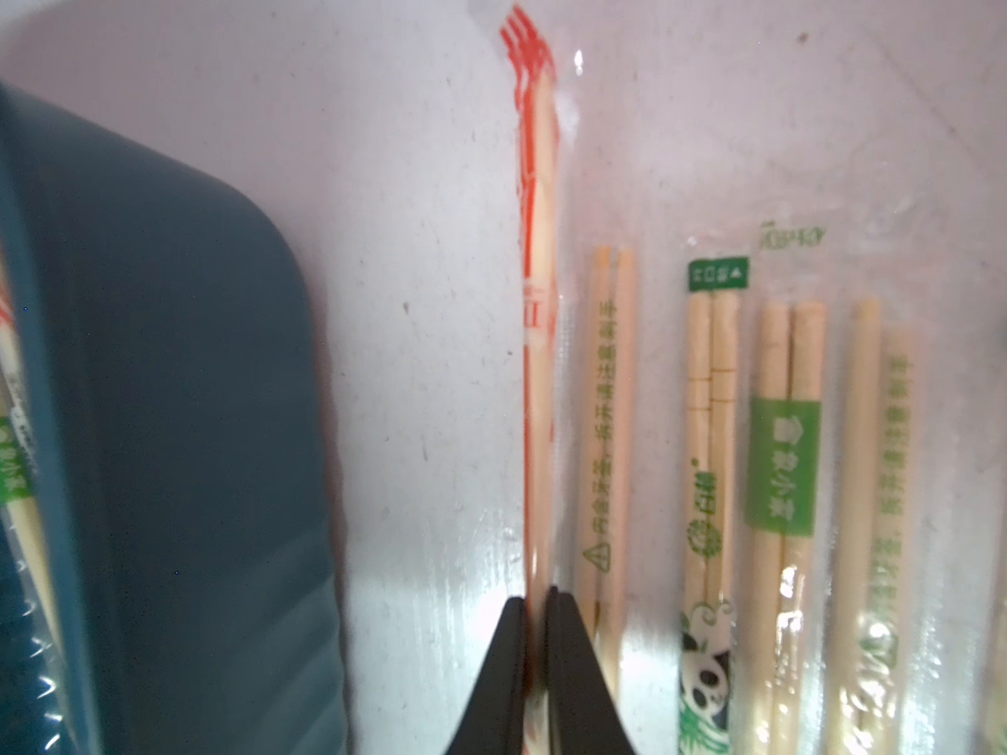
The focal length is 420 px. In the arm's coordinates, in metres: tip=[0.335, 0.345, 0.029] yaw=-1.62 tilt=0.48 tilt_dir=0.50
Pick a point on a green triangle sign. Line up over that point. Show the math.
Green triangle sign: at (598, 554)
Where the gripper would land: (560, 589)
Error right in the picture ≈ 0.010 m
Error up in the picture ≈ 0.009 m
Picture right, in the arm's axes = (cos(yaw), sin(yaw)) = (cos(-1.62), sin(-1.62)) = (-0.049, -0.999)
Picture up, in the arm's axes = (-sin(yaw), cos(yaw)) = (0.999, -0.049)
Move = error right · picture right + error up · picture up = 0.010 · (-0.049, -0.999) + 0.009 · (0.999, -0.049) = (0.009, -0.010) m
New position = tip + move = (0.335, 0.345) + (0.009, -0.010) = (0.344, 0.335) m
Distance to move = √(0.009² + (-0.010)²) = 0.013 m
Already lined up (within 0.02 m)? 0.013 < 0.02, so yes
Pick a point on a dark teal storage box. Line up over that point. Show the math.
Dark teal storage box: at (158, 284)
Where the gripper would land: (560, 589)
Error right in the picture ≈ -0.063 m
Error up in the picture ≈ 0.066 m
Picture right, in the arm's axes = (cos(yaw), sin(yaw)) = (cos(-1.62), sin(-1.62)) = (-0.049, -0.999)
Picture up, in the arm's axes = (-sin(yaw), cos(yaw)) = (0.999, -0.049)
Move = error right · picture right + error up · picture up = -0.063 · (-0.049, -0.999) + 0.066 · (0.999, -0.049) = (0.069, 0.060) m
New position = tip + move = (0.335, 0.345) + (0.069, 0.060) = (0.404, 0.405) m
Distance to move = √(0.069² + 0.060²) = 0.091 m
Already lined up (within 0.02 m)? 0.091 ≥ 0.02, so no
